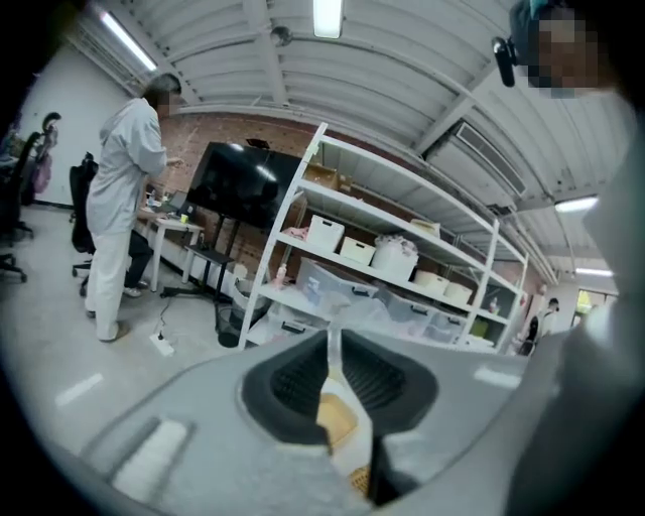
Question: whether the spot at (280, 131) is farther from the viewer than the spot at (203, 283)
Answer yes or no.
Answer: yes

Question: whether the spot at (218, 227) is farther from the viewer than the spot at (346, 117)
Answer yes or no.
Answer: no

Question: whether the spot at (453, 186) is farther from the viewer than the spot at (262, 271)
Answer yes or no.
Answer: yes

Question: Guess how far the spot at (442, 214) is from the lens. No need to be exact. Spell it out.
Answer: five feet

